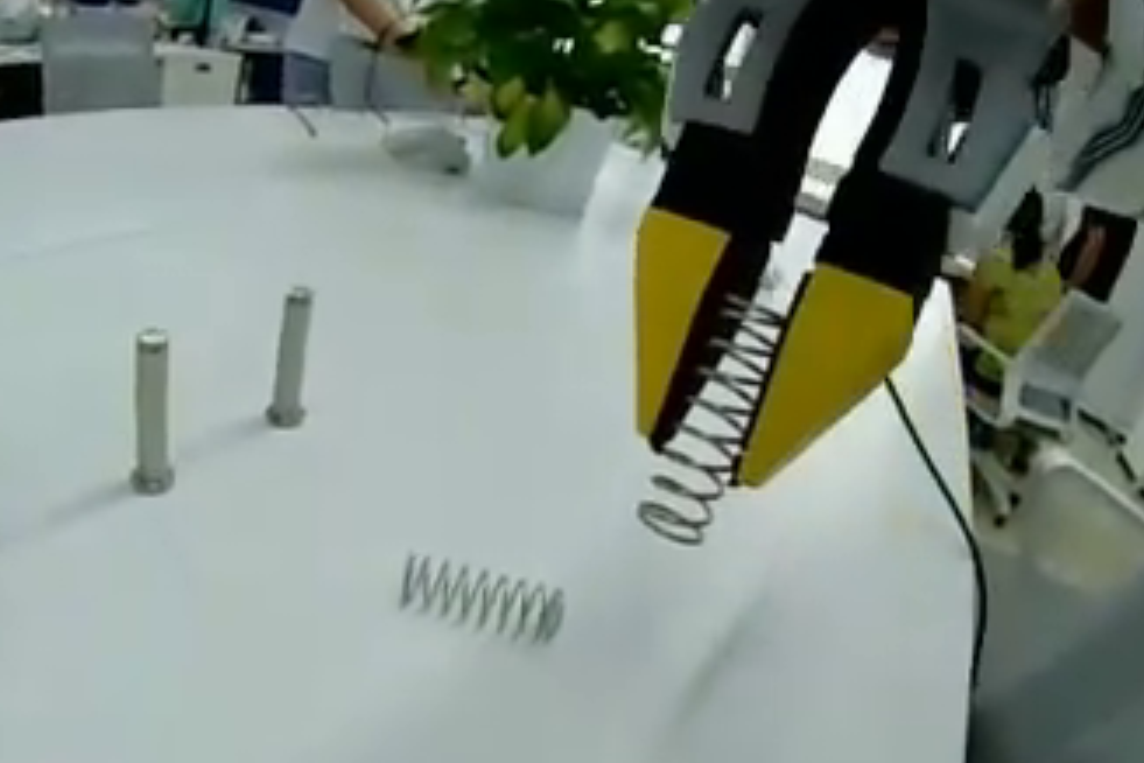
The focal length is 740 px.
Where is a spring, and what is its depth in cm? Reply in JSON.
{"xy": [484, 600], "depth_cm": 24.5}
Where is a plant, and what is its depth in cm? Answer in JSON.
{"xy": [544, 33], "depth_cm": 68.1}
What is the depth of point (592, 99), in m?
0.73
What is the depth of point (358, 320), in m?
0.41
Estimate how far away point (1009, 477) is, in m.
2.49
